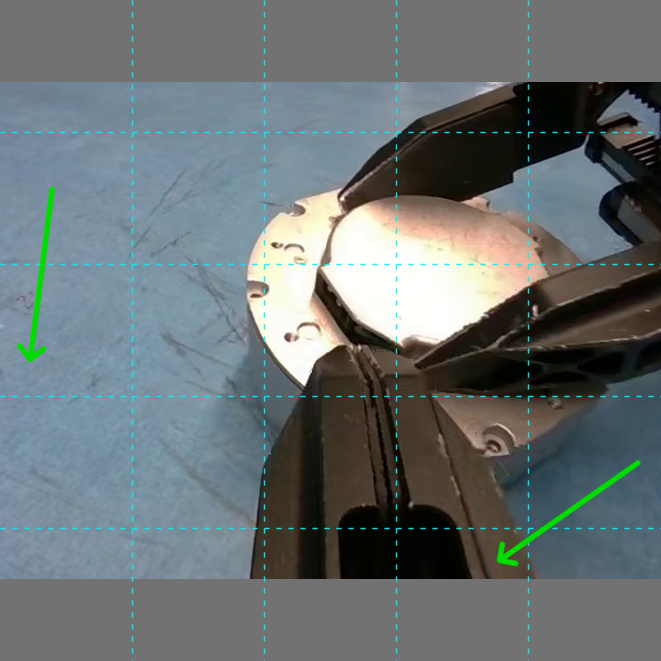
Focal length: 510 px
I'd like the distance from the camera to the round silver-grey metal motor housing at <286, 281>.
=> Roughly 12.6 centimetres.
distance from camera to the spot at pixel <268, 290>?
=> Roughly 12.5 centimetres.
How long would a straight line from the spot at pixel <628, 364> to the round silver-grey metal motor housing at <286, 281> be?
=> Roughly 7.5 centimetres.
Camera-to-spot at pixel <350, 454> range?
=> Roughly 6.7 centimetres.
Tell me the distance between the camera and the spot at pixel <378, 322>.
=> Roughly 11.0 centimetres.
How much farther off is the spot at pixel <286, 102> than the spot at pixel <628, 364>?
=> Roughly 20.9 centimetres.
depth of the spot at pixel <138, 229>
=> Roughly 20.2 centimetres.
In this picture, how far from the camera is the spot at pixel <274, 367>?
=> Roughly 11.2 centimetres.
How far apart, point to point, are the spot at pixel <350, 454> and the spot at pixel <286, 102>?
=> Roughly 28.7 centimetres.
